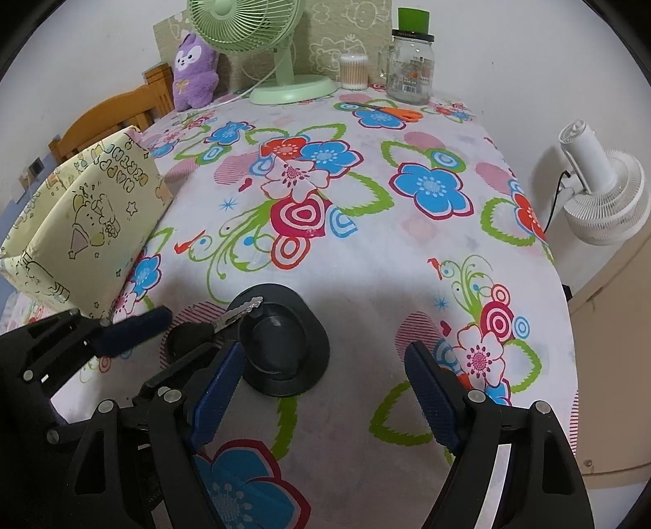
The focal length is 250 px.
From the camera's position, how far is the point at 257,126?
318mm

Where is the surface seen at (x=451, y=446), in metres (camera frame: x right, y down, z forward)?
(0.040, 0.057, 0.057)

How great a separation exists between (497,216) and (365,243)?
13.4cm

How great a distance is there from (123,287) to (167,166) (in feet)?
0.639

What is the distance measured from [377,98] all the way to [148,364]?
1.599 feet

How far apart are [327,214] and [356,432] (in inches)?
5.99

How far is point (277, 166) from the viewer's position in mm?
240

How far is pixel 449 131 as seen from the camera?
294mm

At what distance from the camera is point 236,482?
0.089 metres

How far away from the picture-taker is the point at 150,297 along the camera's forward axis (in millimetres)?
158

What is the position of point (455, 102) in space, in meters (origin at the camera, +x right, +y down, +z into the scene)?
(0.264, -0.333, 0.388)

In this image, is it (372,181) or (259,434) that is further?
(372,181)

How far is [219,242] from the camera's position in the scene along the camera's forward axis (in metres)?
0.185

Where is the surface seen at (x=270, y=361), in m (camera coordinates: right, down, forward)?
(-0.030, 0.052, 0.128)

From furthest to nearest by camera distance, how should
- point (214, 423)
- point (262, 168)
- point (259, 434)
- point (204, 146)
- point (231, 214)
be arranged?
1. point (204, 146)
2. point (262, 168)
3. point (231, 214)
4. point (259, 434)
5. point (214, 423)

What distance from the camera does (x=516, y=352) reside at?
121 mm

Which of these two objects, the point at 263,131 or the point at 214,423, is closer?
the point at 214,423

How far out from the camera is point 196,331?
0.138 m

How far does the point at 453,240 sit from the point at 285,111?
12.69 inches

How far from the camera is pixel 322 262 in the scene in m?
0.168

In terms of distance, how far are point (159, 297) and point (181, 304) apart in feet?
0.079

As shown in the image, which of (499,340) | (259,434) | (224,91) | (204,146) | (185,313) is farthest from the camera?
(224,91)

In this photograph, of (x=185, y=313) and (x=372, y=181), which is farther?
(x=372, y=181)
